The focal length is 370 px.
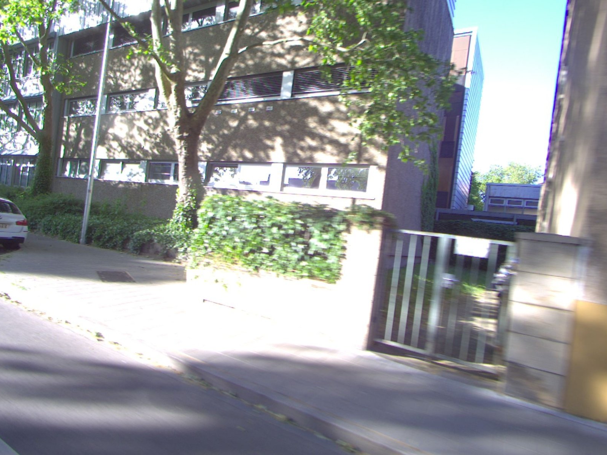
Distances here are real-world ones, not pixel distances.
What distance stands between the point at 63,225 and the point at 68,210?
1.58 metres

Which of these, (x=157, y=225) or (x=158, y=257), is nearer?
(x=158, y=257)

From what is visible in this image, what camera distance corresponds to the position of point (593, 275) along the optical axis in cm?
375

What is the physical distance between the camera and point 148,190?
1949cm

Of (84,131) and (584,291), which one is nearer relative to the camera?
(584,291)

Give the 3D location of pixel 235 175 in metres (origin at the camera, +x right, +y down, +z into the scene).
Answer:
(-3.71, -2.69, 20.12)

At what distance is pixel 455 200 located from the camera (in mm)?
29096

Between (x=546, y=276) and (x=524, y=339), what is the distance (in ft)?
2.17

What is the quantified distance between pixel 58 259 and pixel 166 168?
41.7 ft

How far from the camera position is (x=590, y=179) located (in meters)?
3.87

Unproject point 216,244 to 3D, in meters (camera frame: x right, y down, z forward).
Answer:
(-1.40, 0.26, 5.94)

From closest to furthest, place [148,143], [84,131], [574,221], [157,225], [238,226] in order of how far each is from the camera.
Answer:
[574,221] < [238,226] < [157,225] < [148,143] < [84,131]

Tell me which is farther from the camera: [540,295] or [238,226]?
[238,226]

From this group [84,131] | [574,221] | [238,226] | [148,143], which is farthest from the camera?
[84,131]

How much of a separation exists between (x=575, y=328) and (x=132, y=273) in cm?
787

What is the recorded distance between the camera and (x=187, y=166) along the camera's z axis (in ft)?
39.4

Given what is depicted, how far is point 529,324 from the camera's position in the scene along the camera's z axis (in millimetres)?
3936

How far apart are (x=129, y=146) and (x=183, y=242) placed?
41.5 ft

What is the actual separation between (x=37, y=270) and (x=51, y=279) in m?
1.06

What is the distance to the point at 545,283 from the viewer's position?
3889 millimetres

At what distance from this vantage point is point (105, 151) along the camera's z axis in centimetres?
2148

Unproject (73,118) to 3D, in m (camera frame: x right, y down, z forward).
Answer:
(-14.67, -6.67, 23.35)

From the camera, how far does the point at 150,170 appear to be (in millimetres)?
20185
